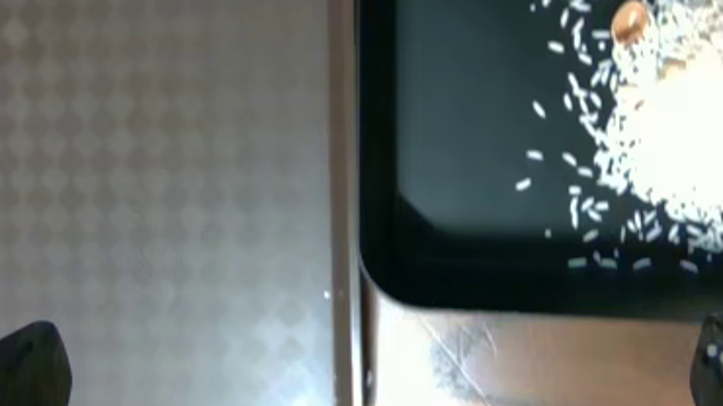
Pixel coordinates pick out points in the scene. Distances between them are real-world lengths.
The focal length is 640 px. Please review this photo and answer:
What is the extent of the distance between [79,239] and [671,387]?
0.28 meters

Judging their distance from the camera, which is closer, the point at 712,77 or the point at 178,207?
the point at 712,77

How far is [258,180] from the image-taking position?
11.33 inches

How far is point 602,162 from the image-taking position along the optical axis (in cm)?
25.9

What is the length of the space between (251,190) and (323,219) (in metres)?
0.04

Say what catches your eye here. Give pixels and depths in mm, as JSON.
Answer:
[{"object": "black tray", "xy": [383, 88], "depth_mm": 265}, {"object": "brown tray", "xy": [63, 88], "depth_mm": 298}]

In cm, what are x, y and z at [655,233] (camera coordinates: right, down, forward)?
(12.0, 1.2, 25.9)

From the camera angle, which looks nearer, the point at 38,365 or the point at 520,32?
the point at 38,365

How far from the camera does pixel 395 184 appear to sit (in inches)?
10.80

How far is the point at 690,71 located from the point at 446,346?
153mm

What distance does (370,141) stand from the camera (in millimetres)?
255

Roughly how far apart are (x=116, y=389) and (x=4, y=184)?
11.4cm

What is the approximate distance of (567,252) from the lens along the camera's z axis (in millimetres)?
267

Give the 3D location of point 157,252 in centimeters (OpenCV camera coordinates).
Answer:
(-9.6, 2.3, 30.2)

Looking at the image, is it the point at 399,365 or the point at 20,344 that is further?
the point at 399,365

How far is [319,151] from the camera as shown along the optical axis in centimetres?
28.1

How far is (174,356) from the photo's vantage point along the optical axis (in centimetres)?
30.8

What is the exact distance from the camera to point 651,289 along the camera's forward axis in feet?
0.84
